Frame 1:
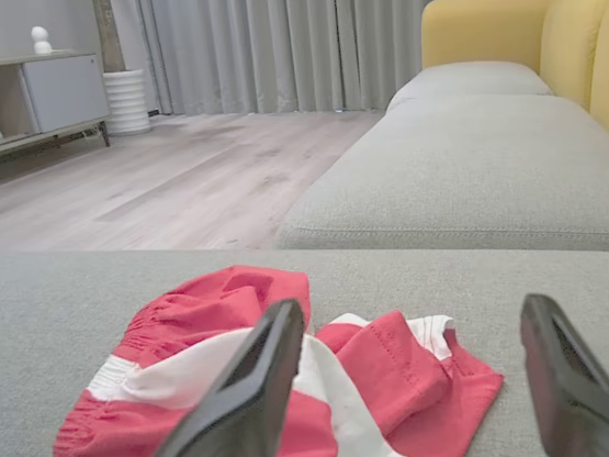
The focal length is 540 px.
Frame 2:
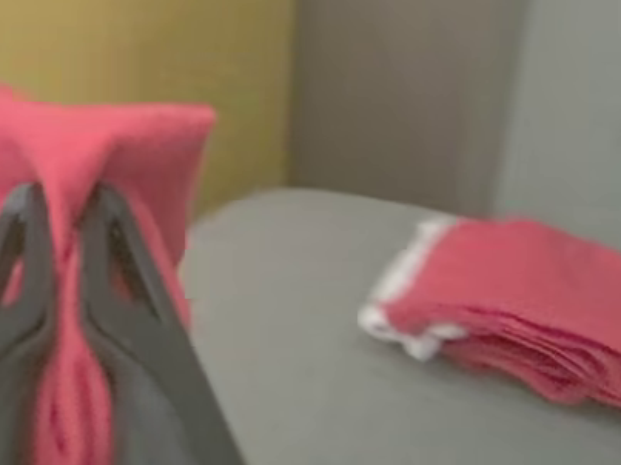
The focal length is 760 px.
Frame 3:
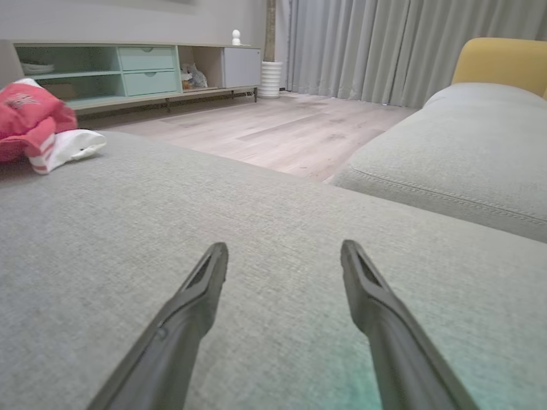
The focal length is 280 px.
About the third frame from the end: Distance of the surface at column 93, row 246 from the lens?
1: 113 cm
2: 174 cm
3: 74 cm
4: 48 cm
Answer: 2: 174 cm
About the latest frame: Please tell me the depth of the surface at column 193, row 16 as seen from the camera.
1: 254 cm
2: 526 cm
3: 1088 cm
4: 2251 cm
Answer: 1: 254 cm
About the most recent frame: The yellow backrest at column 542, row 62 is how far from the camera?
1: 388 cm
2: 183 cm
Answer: 2: 183 cm
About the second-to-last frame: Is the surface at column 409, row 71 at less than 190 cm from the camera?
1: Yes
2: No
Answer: 1: Yes
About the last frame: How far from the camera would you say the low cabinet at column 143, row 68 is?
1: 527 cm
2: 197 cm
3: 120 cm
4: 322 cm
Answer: 2: 197 cm
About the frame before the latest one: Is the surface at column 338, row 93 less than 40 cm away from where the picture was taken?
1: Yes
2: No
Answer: 2: No
